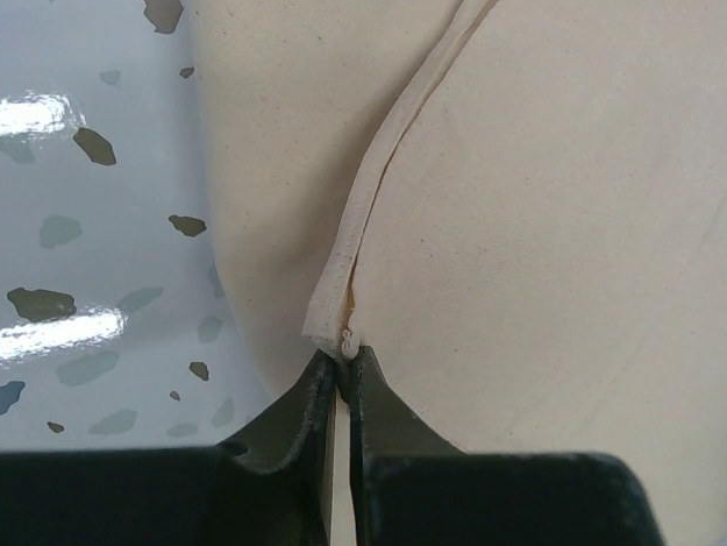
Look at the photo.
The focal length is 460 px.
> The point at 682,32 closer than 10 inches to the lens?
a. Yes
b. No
a
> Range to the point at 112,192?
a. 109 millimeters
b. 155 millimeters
b
